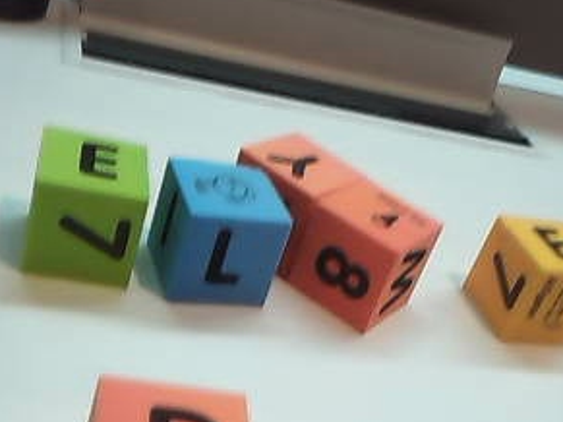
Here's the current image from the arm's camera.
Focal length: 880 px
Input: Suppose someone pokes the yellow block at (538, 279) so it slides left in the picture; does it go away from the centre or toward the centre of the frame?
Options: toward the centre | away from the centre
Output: toward the centre
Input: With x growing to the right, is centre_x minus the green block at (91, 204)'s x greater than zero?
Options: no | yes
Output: yes
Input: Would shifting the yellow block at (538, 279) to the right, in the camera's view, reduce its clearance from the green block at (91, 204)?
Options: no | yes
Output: no
